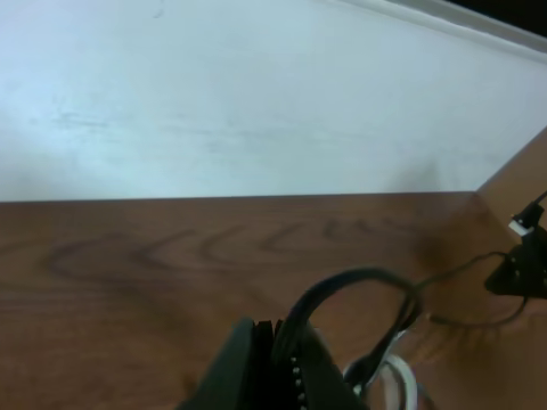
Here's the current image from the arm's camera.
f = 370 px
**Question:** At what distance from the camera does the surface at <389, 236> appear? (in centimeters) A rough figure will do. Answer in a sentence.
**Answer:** From where the picture was taken, the surface at <389, 236> is about 75 centimetres away.

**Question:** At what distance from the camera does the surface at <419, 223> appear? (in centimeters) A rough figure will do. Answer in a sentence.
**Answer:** From where the picture was taken, the surface at <419, 223> is about 82 centimetres away.

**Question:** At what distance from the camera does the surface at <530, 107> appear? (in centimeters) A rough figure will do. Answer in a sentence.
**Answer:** From where the picture was taken, the surface at <530, 107> is about 76 centimetres away.

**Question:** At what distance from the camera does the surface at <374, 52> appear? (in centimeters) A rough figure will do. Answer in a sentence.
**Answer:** From where the picture was taken, the surface at <374, 52> is about 51 centimetres away.

